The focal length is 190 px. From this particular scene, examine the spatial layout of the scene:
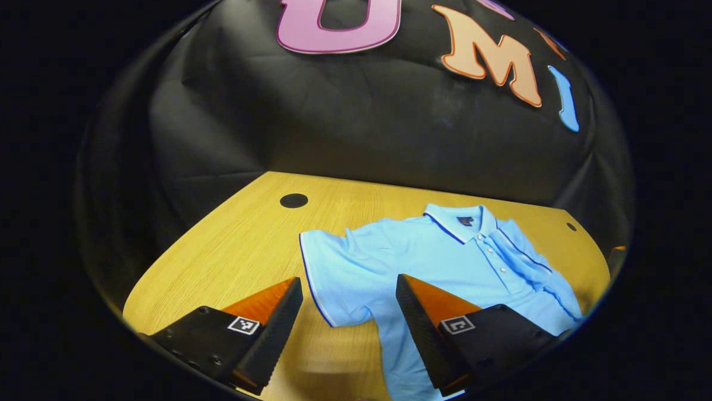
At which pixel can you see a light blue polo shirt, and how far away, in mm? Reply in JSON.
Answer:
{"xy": [447, 260], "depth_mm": 242}

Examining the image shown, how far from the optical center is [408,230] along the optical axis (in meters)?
0.303

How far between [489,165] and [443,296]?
0.445 metres

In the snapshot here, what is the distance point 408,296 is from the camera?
0.116m

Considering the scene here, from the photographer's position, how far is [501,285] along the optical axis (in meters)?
0.185

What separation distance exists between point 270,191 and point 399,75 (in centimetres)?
38.8

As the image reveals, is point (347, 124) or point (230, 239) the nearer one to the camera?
point (230, 239)

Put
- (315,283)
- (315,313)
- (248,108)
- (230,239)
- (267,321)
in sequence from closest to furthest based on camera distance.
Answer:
(267,321), (315,313), (315,283), (230,239), (248,108)

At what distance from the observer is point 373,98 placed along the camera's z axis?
1.130ft

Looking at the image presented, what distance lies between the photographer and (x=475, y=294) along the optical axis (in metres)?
0.178

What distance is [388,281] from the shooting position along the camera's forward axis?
0.206 m

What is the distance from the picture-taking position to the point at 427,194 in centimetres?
44.0

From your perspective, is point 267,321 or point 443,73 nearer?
point 267,321

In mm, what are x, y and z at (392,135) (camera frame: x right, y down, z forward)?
(81, -162, 389)

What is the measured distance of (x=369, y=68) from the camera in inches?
12.01

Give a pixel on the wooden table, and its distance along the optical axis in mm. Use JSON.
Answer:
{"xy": [222, 248], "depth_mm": 198}

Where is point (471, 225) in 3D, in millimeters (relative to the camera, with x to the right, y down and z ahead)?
(233, 58, 330)

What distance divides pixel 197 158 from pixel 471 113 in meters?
0.703

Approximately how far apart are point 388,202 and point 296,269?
0.244 meters
